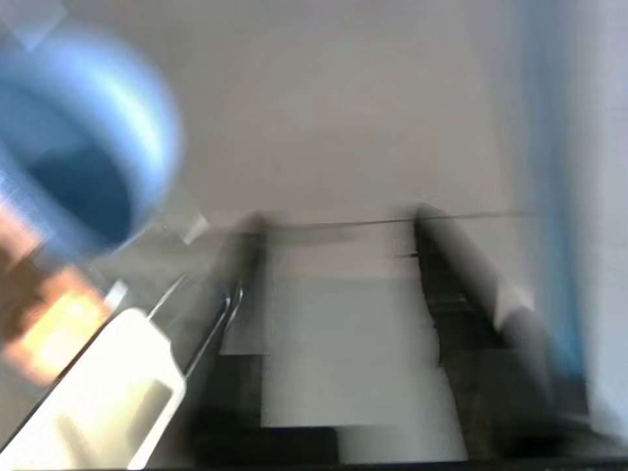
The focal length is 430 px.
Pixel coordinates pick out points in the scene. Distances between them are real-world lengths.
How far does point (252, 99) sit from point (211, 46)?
4.8 centimetres

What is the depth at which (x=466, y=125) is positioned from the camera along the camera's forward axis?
0.292 meters

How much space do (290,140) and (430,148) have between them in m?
0.114

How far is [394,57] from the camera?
0.906 feet

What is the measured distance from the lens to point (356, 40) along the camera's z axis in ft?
0.902

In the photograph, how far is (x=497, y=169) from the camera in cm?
31.0

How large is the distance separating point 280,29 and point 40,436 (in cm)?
28.6

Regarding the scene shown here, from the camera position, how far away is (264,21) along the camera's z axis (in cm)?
28.4

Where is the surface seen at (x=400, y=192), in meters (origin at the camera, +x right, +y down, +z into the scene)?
(0.072, -0.035, 0.359)

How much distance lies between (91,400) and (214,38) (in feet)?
0.834

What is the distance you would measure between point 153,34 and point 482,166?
26.2cm

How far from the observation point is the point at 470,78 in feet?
0.876

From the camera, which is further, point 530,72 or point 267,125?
point 267,125

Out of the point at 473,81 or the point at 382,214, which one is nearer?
the point at 473,81

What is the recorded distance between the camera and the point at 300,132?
0.345 metres

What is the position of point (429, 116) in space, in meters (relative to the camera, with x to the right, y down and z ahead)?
(0.080, -0.082, 0.299)

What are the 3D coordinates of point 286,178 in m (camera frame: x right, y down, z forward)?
(-0.026, -0.051, 0.390)

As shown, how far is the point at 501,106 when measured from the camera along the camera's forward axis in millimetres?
275

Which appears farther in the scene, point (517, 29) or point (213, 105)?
point (213, 105)

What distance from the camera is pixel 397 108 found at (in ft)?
0.993

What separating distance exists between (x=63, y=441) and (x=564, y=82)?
0.356 meters
